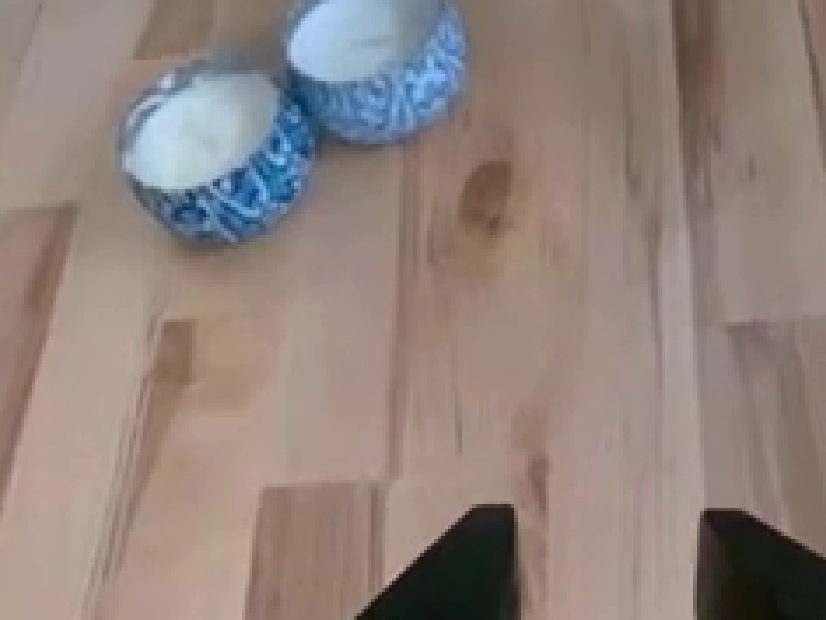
Cutting a strip off one side of this photo to lose the blue-patterned candle cup at (222, 141) but keep the blue-patterned tealight cup at (376, 26), which side should I cut, left or right?
left
Drawing a vertical divider line midway between the blue-patterned tealight cup at (376, 26) and the blue-patterned candle cup at (222, 141), which side of it is the blue-patterned tealight cup at (376, 26) on, right or left?
right
Reading the photo as a north-up map, which of the blue-patterned candle cup at (222, 141) or the blue-patterned tealight cup at (376, 26) would you reach first when walking in from its northern edge?
the blue-patterned tealight cup
